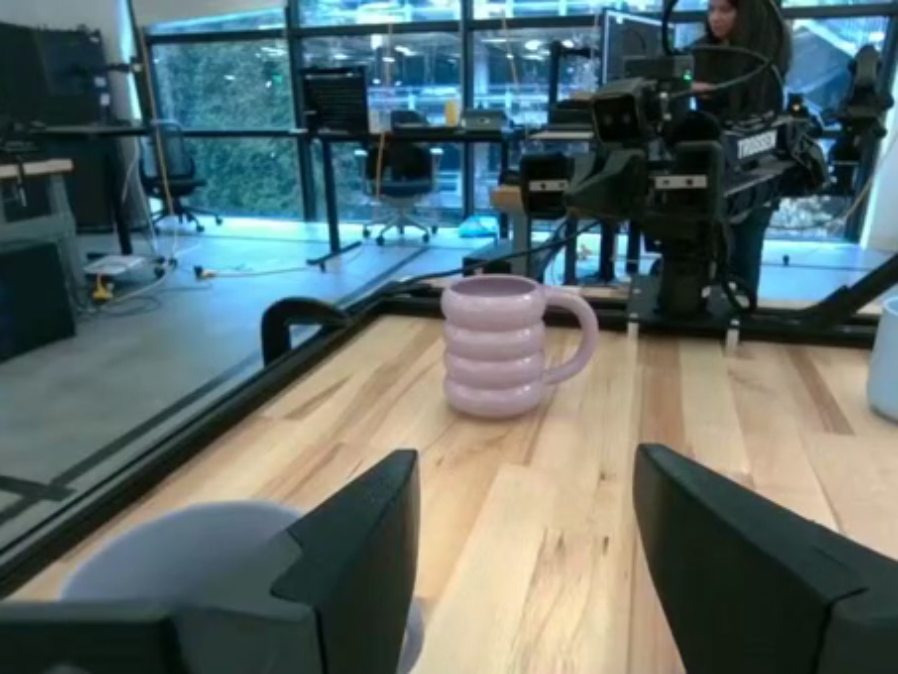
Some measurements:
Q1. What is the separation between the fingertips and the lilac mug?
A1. Approximately 41.4 centimetres.

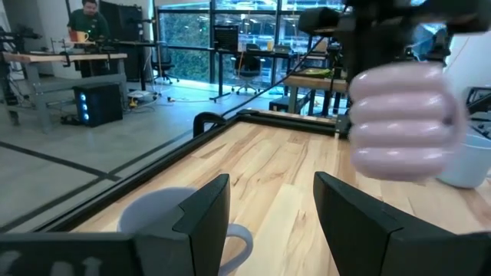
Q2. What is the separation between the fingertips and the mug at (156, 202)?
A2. Approximately 17.9 centimetres.

